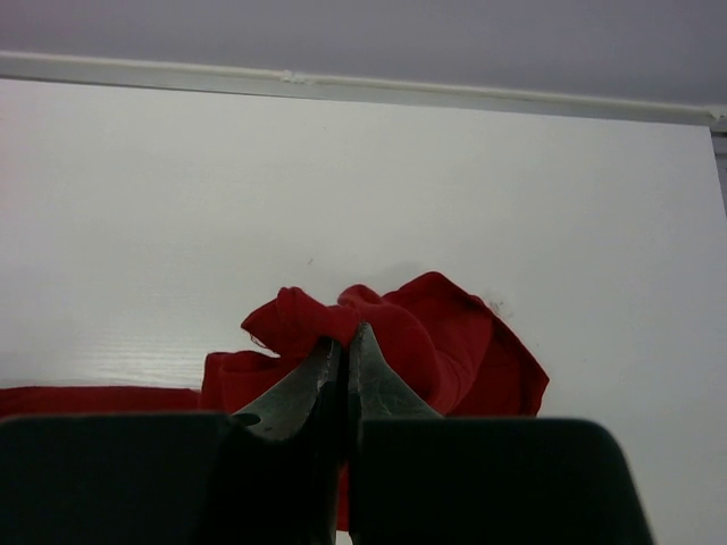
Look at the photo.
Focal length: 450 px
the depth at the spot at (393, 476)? approximately 31 millimetres
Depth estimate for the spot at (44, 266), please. approximately 438 millimetres
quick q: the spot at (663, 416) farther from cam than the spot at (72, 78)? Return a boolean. false
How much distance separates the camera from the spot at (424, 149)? approximately 492 millimetres
